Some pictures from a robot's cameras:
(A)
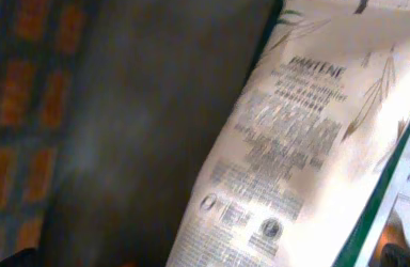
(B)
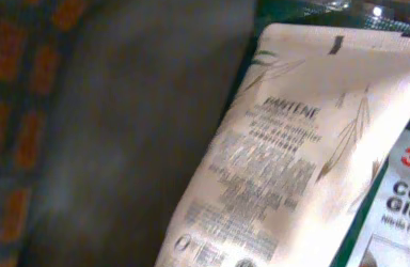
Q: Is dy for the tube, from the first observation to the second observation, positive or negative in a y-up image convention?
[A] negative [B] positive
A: A
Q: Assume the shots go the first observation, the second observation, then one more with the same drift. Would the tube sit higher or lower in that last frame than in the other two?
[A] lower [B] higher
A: A
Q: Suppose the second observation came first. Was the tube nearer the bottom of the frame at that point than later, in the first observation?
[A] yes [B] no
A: A
